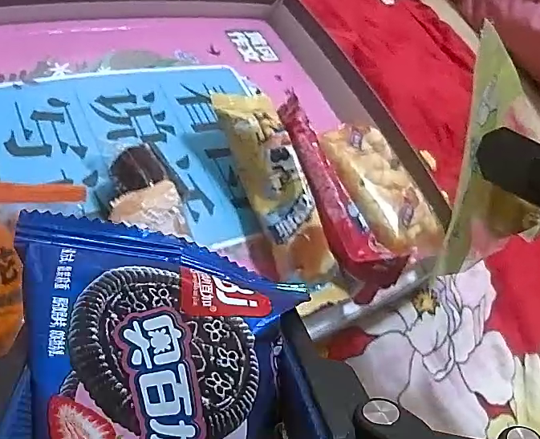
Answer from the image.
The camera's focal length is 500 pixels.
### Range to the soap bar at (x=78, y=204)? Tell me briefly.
I can't see the soap bar here.

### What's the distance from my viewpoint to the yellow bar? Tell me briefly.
23.6 centimetres from the camera.

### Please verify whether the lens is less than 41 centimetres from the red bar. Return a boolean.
True

